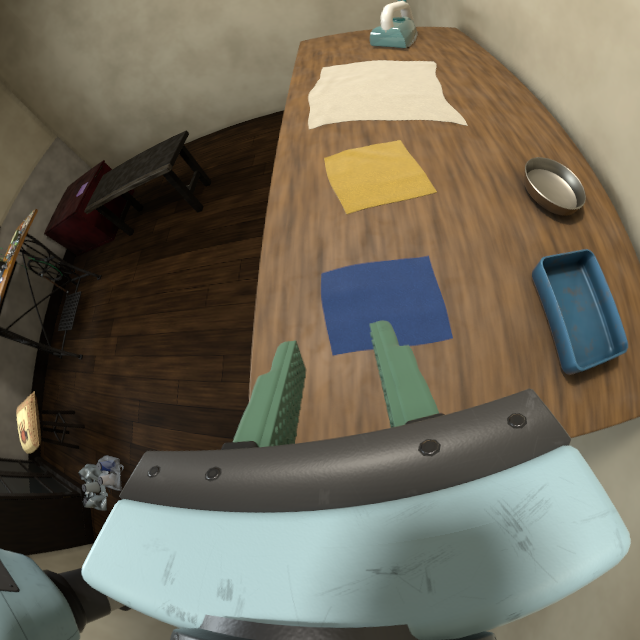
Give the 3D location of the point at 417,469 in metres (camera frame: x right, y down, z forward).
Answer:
(0.019, 0.029, 0.049)

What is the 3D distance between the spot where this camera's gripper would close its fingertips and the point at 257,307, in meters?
0.24

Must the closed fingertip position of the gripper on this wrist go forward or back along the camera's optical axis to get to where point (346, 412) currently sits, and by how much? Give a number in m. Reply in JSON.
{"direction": "forward", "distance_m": 0.152}

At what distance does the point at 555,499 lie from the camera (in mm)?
30

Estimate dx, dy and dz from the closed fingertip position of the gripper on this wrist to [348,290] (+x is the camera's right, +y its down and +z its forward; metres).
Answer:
(0.026, -0.050, 0.194)

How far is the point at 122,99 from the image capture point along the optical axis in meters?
1.49

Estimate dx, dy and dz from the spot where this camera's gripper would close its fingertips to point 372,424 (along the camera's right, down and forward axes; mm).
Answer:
(47, 97, 141)

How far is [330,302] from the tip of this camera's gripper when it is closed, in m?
0.20

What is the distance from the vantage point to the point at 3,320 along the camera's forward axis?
129.7 centimetres

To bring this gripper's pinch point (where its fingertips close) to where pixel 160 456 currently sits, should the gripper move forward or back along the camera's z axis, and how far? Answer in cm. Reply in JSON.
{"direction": "back", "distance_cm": 8.3}

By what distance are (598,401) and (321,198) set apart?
475mm

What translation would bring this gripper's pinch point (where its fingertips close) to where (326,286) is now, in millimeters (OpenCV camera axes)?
(-1, -56, 203)

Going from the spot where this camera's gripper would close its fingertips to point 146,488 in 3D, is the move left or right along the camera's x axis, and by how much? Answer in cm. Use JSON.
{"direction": "left", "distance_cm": 5.5}

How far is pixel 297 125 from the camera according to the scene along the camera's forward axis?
0.50 meters

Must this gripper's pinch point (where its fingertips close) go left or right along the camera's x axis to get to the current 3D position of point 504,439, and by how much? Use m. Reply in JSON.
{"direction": "right", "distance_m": 0.029}

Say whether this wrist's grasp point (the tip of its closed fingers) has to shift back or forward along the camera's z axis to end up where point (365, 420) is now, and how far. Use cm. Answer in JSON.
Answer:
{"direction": "forward", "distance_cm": 14.4}

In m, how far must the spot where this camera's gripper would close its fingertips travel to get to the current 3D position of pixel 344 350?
0.18

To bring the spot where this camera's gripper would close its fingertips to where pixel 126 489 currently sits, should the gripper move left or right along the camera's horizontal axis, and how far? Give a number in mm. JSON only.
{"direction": "left", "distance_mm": 62}

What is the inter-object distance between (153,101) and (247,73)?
0.83m

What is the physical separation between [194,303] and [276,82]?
1.72m
